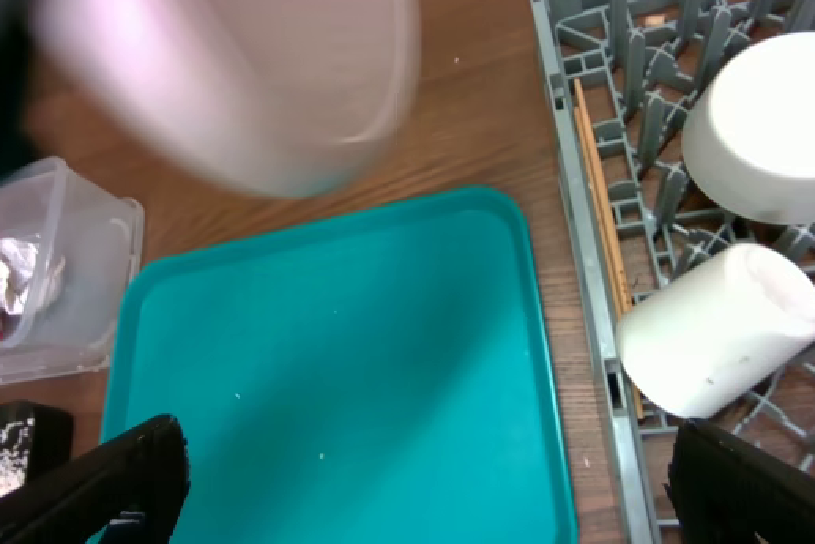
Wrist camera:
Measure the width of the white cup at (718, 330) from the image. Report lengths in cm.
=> about 6.4 centimeters
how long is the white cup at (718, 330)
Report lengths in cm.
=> about 9.9 centimeters
